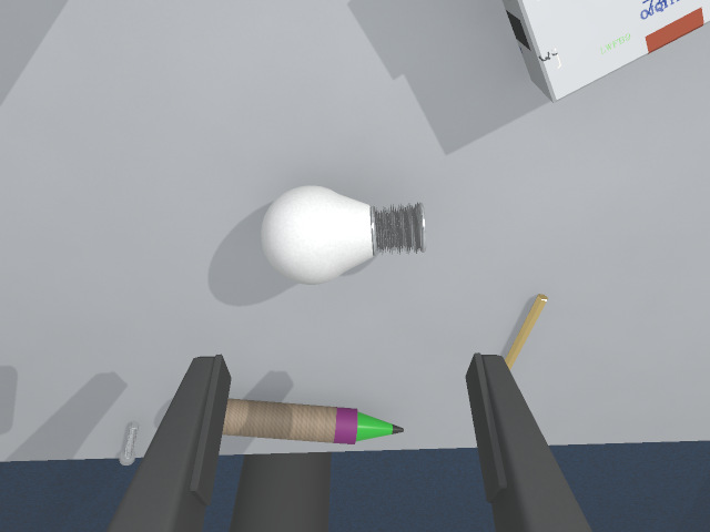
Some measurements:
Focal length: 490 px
[request] If you stretched a string from the bulb at (333, 233) straight to the bolt at (130, 446), how long would it be? No need to be exact.
[reply] It's about 18 cm.
[request] If you stretched a string from point (525, 305) straight to the marker at (302, 422), how long would it be? No need to be exact.
[reply] It's about 11 cm.
[request] If you stretched a string from point (1, 100) straight to point (387, 478), how long would it be? No need to be exact.
[reply] It's about 193 cm.
[request] If you stretched a string from point (620, 273) straight to point (656, 135), how long would it be? No need to be exact.
[reply] It's about 6 cm.
[request] If you stretched a string from point (378, 470) straight to point (262, 425), how long would it be? No need to be exact.
[reply] It's about 175 cm.
[request] depth from camera for the bolt at (130, 446)
No need to be exact.
[reply] 25 cm.
[request] Which of the marker at (302, 422) and the bulb at (333, 233) is the camera farther from?
[reply] I'd go with the marker.
[request] What's the distance to point (525, 305) from the camera position? No need to be exact.
[reply] Point (525, 305) sits about 20 cm away.
